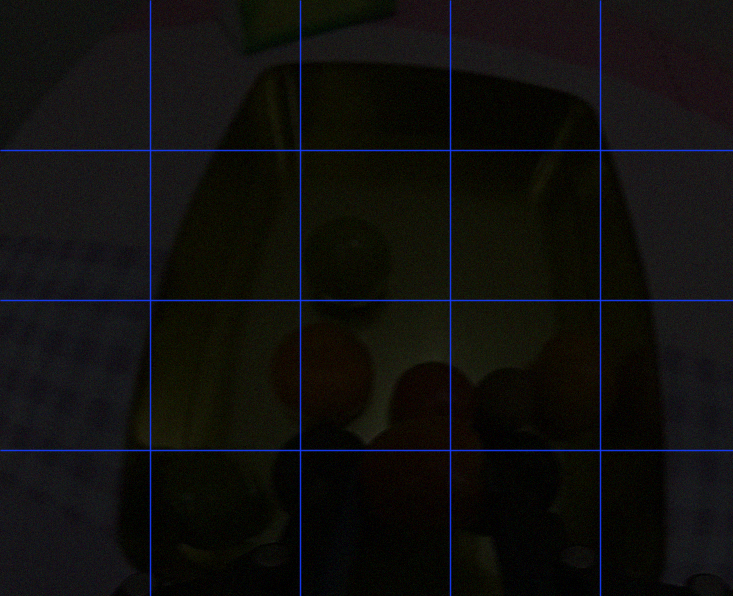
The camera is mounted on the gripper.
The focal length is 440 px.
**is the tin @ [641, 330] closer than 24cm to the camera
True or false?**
true

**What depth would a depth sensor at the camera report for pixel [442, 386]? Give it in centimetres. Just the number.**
15

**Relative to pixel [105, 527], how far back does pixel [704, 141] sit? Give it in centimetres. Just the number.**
12

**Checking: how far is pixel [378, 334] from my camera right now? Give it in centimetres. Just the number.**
19

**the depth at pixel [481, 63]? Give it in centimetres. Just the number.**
29

